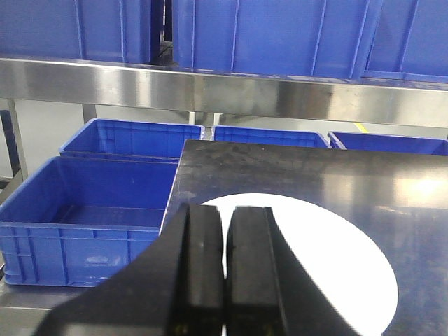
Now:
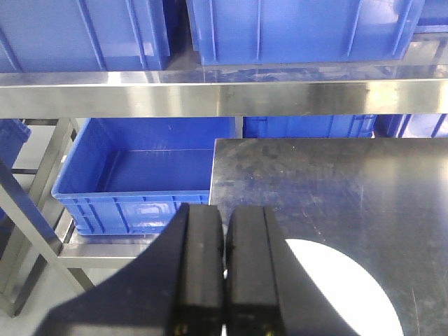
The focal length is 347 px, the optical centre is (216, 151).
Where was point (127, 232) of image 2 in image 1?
[66, 283]
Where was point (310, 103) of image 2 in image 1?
[279, 103]
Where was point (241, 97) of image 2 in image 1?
[215, 91]
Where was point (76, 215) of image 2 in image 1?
[10, 253]
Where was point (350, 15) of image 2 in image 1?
[313, 33]
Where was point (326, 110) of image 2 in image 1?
[294, 112]
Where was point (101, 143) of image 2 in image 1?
[55, 191]
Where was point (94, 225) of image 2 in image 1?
[27, 270]
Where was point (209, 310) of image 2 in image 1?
on the gripper
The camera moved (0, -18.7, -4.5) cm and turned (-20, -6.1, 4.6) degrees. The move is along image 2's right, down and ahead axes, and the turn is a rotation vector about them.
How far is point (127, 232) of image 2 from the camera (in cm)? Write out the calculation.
Same point in image 1: (66, 283)
Lens distortion: small
Corrected for the turn = (66, 283) rotated by (20, 6.1, -4.6) degrees = (122, 163)
Parallax in y = 163 - 232 = -69 px
Pixels from centre = 163 - 151 = 12 px
Depth = (focal length * move down - pixels from centre * move ahead) / parallax = (347 * (-18.7) - 12 * (-4.5)) / (-69) = (-6488.9 - (-54)) / (-69) = -6434.9 / (-69) = 93.3 cm
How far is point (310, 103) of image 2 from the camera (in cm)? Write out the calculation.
Same point in image 1: (279, 103)
Lens distortion: small
Corrected for the turn = (279, 103) rotated by (20, 6.1, -4.6) degrees = (319, -44)
Parallax in y = -44 - 103 = -147 px
Pixels from centre = -44 - 151 = -195 px
Depth = (focal length * move down - pixels from centre * move ahead) / parallax = (347 * (-18.7) - (-195) * (-4.5)) / (-147) = (-6488.9 - 877.5) / (-147) = -7366.4 / (-147) = 50.1 cm
